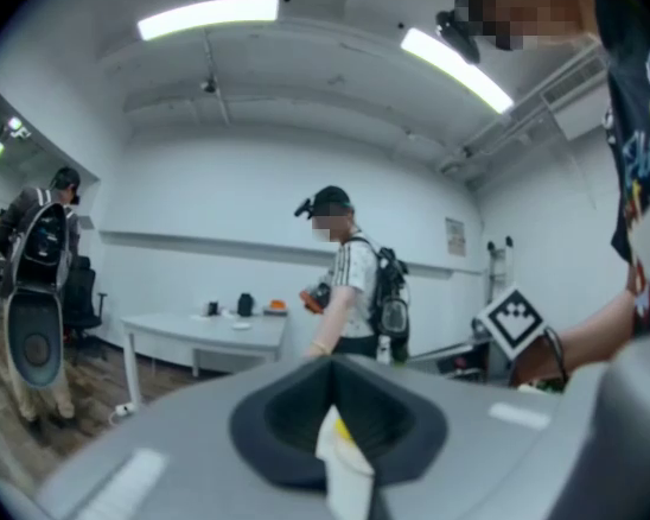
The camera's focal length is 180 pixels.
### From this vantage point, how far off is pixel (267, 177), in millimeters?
1885 millimeters

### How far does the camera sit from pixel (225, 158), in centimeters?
182.2 centimeters

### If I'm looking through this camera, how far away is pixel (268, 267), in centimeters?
184.5 centimeters

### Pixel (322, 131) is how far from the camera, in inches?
82.7 inches

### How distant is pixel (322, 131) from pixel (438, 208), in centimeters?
195.8 centimeters

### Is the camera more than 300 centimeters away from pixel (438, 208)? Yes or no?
No

